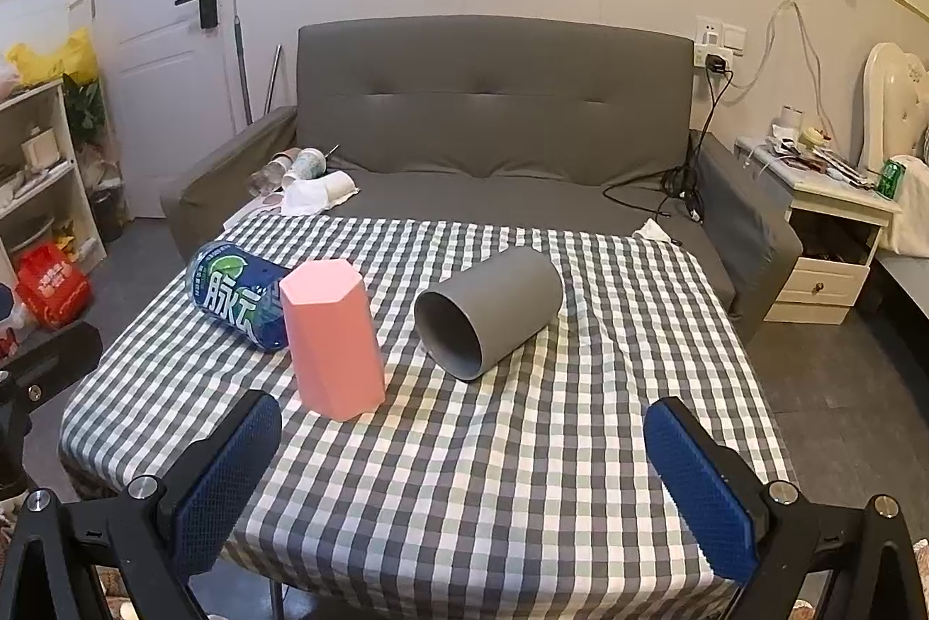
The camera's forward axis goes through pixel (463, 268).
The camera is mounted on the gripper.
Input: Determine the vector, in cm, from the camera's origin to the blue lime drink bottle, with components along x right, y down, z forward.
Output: (-18.6, 1.2, 31.1)
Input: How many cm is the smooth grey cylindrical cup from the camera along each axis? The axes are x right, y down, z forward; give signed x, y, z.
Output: (0.5, 3.1, 28.2)
